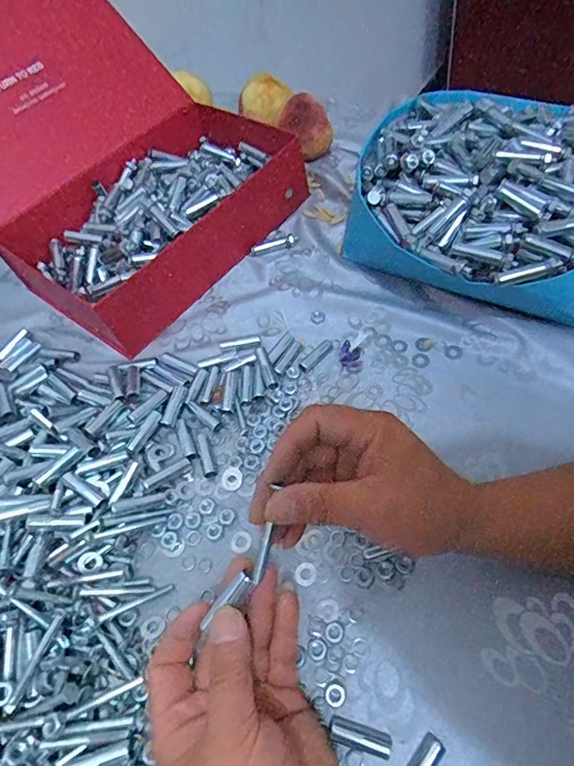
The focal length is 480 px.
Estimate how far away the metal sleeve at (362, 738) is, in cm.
29.7
